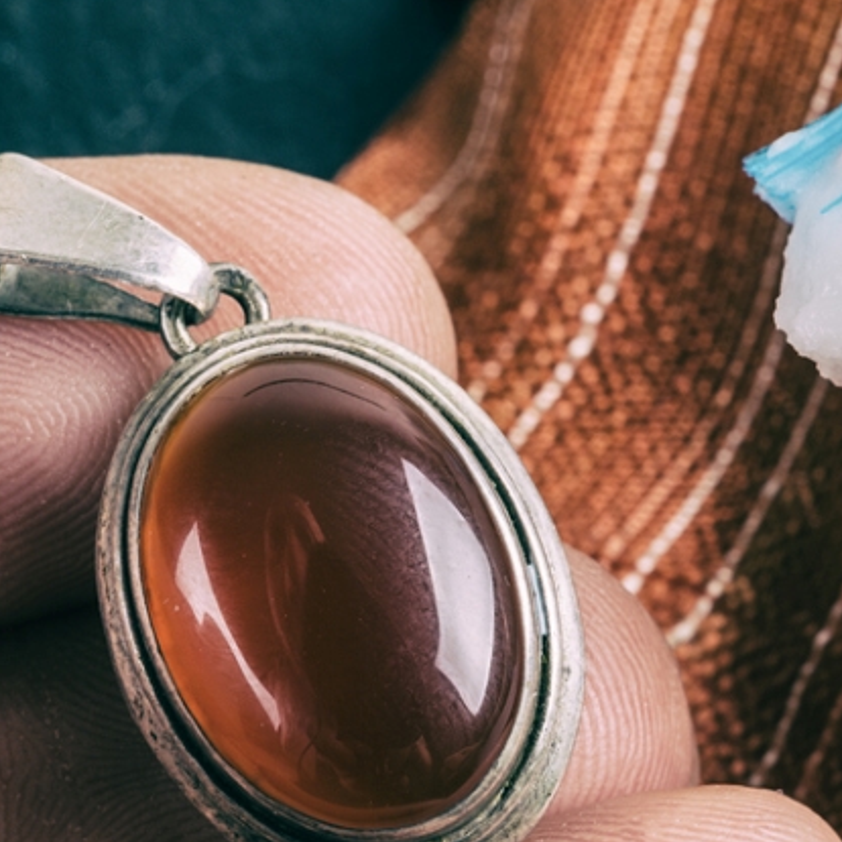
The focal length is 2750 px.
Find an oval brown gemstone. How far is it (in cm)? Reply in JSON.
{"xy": [332, 592], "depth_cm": 10.4}
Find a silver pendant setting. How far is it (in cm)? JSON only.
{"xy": [308, 564], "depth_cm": 10.4}
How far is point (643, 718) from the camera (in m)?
0.117
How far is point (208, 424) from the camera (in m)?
0.106
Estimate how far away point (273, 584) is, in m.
0.105
